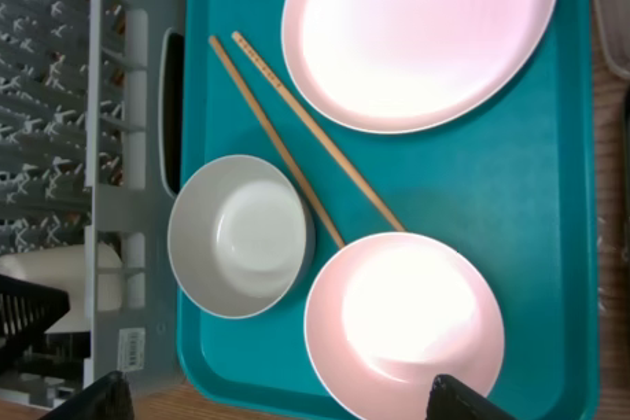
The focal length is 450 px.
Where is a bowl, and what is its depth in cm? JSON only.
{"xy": [240, 223], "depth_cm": 37.4}
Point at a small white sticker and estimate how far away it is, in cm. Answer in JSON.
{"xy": [131, 347], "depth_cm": 34.1}
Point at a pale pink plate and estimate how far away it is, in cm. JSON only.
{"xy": [401, 55], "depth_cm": 32.2}
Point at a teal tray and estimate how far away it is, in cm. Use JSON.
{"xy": [483, 180], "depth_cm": 29.7}
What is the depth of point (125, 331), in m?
0.338
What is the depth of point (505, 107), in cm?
29.3
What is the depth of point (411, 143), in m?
0.320
